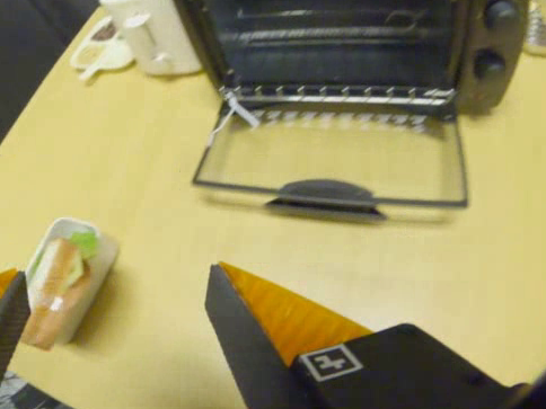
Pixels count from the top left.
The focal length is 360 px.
**Question:** Compare the depth of the spot at pixel 193,90 and the spot at pixel 219,245; which is closer to the camera?
**Answer:** The spot at pixel 219,245.

**Question:** Compare the depth of the spot at pixel 62,110 and the spot at pixel 157,272; which is closer to the camera?
**Answer:** The spot at pixel 157,272.

**Question:** Compare the depth of the spot at pixel 211,114 and the spot at pixel 358,94; which is closer to the camera?
**Answer:** The spot at pixel 358,94.

**Question:** What's the distance to the spot at pixel 75,201 from the camera position, in mm?
**Answer:** 415mm.

**Question:** Work out how far the spot at pixel 62,110 is from the spot at pixel 157,272. [mm]
**Answer:** 404mm.

**Question:** How far is the spot at pixel 75,201 located from the spot at pixel 358,94, in mm?
**Answer:** 375mm.

